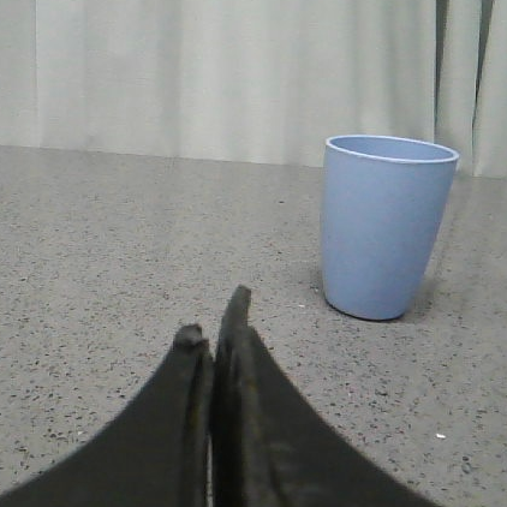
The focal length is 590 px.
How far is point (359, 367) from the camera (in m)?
0.319
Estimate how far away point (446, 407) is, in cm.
28.9
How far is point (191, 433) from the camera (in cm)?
8.2
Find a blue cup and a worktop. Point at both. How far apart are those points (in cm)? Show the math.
Blue cup: pixel (385, 225), depth ≈ 34.0 cm
Worktop: pixel (18, 286), depth ≈ 38.4 cm
Gap in the image plane ≈ 22.9 cm
Depth gap = 38.4 - 34.0 = 4.4 cm
Total distance = √(gap in the image plane² + depth gap²) = √(22.9² + 4.4²) = 23.3 cm
